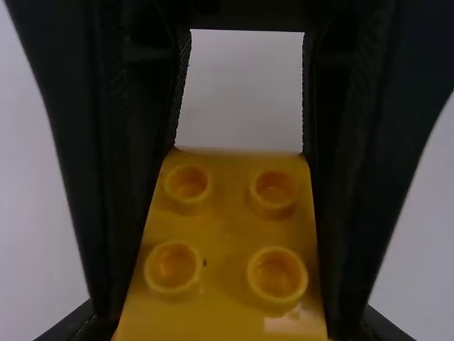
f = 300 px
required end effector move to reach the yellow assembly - 0.1 cm to the right; 4.0 cm up; 2.5 cm back
